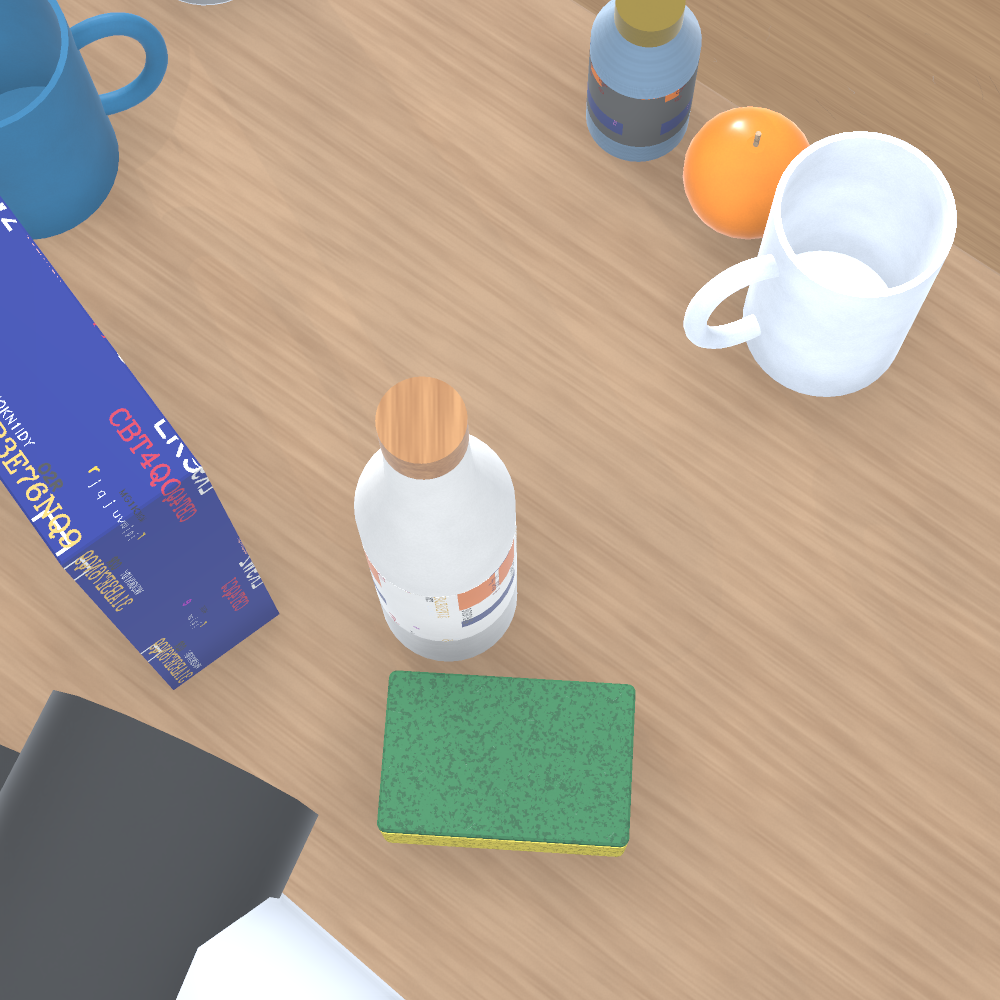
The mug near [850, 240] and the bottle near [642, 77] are 123 mm apart.
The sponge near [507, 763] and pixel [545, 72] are 342 mm apart.
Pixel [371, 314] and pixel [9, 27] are 208 mm apart.
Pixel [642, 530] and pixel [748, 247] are 147 mm apart.
